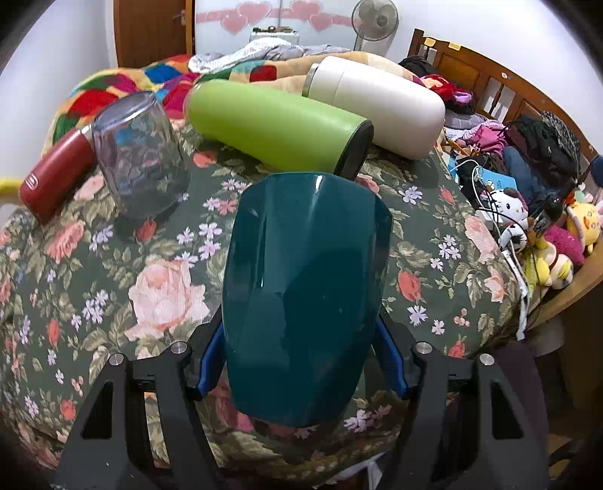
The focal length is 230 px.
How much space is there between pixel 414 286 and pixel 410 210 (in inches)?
2.74

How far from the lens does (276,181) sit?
0.079m

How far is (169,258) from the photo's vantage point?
0.436 ft

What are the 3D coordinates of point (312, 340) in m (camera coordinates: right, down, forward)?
(0.003, 0.031, 0.069)

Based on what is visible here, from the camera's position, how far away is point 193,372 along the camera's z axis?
0.210ft

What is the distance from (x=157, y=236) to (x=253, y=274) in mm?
110

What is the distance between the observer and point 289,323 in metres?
0.068

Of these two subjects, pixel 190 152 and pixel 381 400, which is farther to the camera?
pixel 190 152

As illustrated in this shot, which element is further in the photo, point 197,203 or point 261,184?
point 197,203

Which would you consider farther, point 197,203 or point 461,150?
point 461,150

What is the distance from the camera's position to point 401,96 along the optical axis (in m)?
0.161

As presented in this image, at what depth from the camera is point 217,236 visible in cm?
14.6

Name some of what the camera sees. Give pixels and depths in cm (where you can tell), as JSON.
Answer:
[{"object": "dark teal cup", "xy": [305, 287], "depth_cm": 6.9}, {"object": "green bottle", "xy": [279, 128], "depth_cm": 14.3}, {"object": "white flask", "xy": [381, 102], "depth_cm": 16.9}, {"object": "red flask", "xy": [57, 173]}, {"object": "upside-down clear glass", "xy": [141, 158]}]

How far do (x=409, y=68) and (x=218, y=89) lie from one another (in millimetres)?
1339

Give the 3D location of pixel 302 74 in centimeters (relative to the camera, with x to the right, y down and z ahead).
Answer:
(0.0, -46.6, 51.7)

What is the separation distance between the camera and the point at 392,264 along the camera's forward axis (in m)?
0.147

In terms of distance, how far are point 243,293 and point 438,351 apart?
0.240 feet

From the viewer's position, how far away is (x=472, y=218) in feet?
0.609
